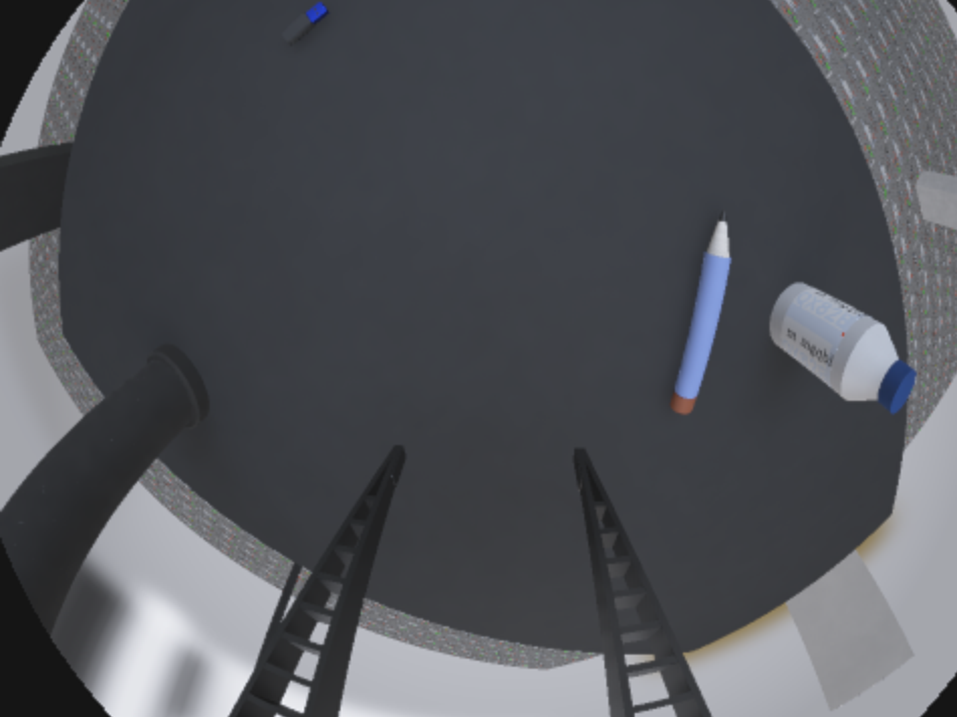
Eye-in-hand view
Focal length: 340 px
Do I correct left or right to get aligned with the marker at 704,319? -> Right
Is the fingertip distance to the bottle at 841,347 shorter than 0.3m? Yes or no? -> Yes
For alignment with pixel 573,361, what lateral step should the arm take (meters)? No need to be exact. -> Right: 0.05m
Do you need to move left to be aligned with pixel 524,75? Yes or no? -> No
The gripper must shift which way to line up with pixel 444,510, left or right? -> Left
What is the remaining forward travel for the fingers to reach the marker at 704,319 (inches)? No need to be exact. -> Approx. 4in
